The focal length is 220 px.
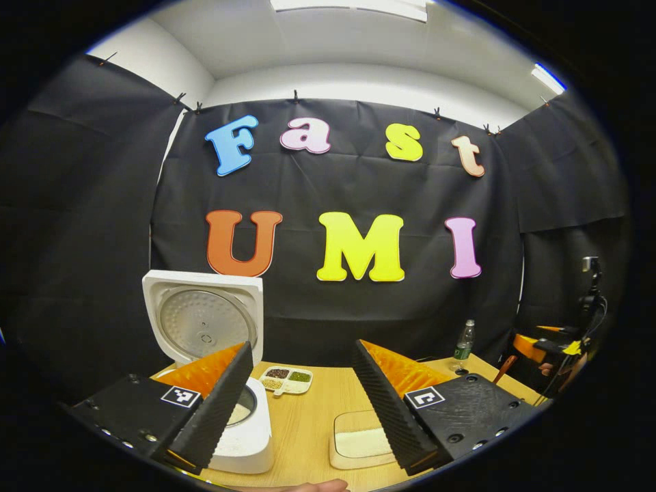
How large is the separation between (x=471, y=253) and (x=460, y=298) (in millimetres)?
219

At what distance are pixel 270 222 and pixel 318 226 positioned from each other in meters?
0.176

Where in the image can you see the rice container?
(361, 444)

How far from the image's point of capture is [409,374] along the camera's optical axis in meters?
0.091

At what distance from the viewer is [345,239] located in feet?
2.555

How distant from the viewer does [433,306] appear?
751 mm

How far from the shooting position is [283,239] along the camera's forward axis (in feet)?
2.520

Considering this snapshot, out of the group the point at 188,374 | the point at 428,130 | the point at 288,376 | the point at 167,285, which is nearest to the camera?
the point at 188,374

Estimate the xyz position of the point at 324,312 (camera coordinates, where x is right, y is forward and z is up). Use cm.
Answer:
(-1.1, 73.1, -26.5)

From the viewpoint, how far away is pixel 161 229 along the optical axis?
0.680 m

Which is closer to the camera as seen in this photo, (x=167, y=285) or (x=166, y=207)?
(x=167, y=285)

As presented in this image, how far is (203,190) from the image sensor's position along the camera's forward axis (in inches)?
29.93

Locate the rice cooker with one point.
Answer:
(237, 427)

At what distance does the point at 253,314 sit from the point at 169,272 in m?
0.173

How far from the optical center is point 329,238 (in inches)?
30.57

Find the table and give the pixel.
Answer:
(312, 424)

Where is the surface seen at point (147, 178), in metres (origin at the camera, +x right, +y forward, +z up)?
(-0.705, 0.600, 0.310)

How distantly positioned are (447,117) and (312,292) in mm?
1215

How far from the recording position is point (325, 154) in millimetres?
804

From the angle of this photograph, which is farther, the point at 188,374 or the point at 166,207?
the point at 166,207
